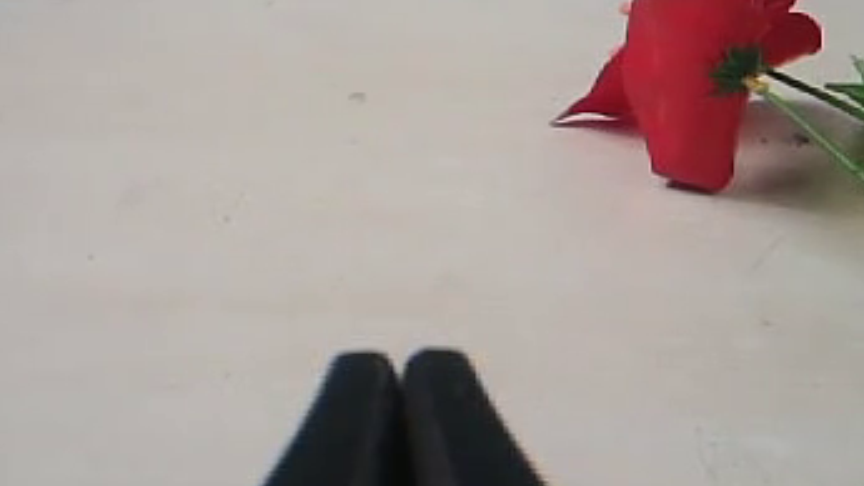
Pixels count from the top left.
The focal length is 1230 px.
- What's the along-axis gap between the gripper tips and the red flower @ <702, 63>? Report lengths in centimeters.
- Still 31.1 centimeters.
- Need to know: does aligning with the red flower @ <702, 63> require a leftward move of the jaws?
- No
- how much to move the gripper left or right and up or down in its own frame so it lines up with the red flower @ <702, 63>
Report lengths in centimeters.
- Move the gripper 11.0 centimeters to the right and 6.2 centimeters down.
